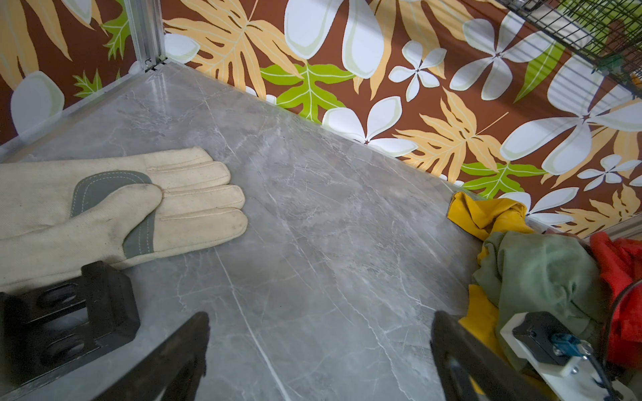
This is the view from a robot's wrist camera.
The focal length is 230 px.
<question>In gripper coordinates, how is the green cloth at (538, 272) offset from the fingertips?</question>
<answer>Right: 295 millimeters, down: 129 millimeters and forward: 161 millimeters</answer>
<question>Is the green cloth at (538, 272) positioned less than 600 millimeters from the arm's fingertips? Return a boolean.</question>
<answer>True</answer>
